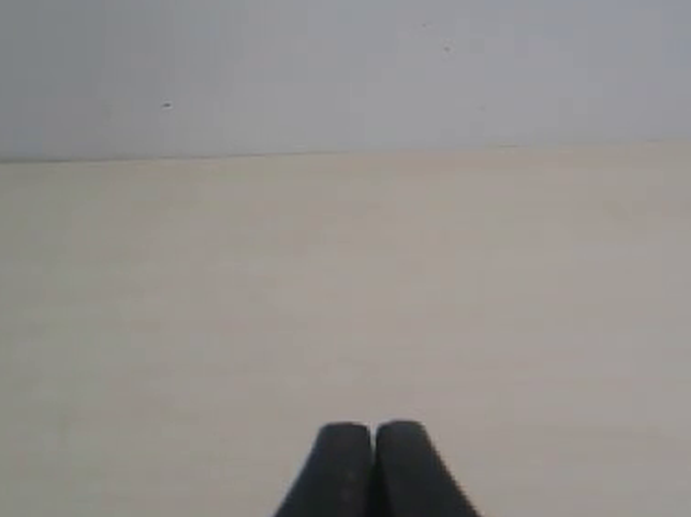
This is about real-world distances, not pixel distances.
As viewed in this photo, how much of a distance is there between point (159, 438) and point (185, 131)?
336 millimetres

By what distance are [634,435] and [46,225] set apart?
0.393 metres

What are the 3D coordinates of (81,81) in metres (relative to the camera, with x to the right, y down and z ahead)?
(-0.194, -0.130, 0.672)

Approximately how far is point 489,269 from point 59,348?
0.244 meters

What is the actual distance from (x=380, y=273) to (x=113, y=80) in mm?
274

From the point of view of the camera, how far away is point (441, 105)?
688 millimetres

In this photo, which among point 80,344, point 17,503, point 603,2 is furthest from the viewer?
point 603,2

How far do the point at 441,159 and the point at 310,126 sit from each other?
0.104m

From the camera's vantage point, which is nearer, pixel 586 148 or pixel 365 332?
pixel 365 332

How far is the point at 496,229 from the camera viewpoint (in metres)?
0.579

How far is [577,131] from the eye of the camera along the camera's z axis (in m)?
0.701

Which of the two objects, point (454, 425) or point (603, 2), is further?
point (603, 2)

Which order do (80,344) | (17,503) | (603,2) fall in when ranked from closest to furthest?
(17,503) → (80,344) → (603,2)

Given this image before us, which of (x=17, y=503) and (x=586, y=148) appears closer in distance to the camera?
(x=17, y=503)

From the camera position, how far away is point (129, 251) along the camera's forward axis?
0.571m

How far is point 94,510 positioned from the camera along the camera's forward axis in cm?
37.8

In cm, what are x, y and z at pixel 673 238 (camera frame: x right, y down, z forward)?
(20.4, -1.3, 56.2)

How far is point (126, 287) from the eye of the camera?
0.531 meters

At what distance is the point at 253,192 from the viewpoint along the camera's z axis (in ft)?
2.104

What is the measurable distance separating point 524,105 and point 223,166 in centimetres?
23.3

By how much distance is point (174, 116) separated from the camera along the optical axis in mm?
690

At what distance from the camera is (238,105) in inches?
27.01

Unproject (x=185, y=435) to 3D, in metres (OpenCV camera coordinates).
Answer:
(-0.073, 0.080, 0.417)
